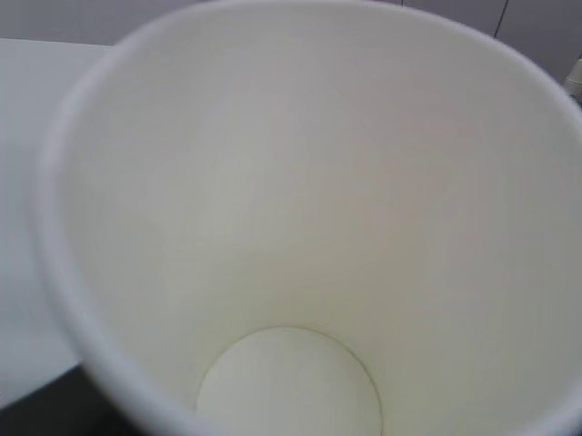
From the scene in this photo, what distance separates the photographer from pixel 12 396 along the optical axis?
18.5 cm

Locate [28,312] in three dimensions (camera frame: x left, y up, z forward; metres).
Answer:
(0.125, -0.052, 0.215)

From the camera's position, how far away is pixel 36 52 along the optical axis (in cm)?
42.6

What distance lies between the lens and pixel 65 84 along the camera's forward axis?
1.266ft

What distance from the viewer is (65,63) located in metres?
0.42

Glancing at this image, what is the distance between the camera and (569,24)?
1258 mm

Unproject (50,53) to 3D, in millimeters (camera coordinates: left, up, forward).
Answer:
(227, 142, 427)

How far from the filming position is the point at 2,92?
14.48 inches

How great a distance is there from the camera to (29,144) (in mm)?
317

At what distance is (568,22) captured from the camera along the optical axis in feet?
4.11

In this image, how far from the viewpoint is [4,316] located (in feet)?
0.69
